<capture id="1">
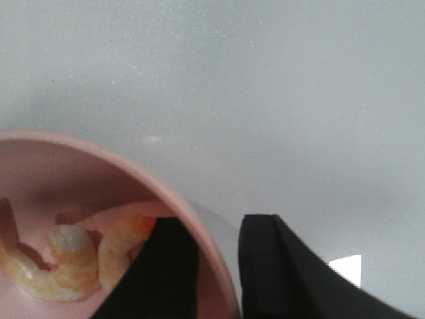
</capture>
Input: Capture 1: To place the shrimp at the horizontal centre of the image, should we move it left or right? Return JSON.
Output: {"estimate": "right"}
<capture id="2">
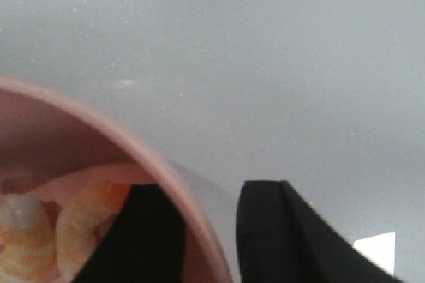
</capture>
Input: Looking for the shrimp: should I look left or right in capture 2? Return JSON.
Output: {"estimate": "left"}
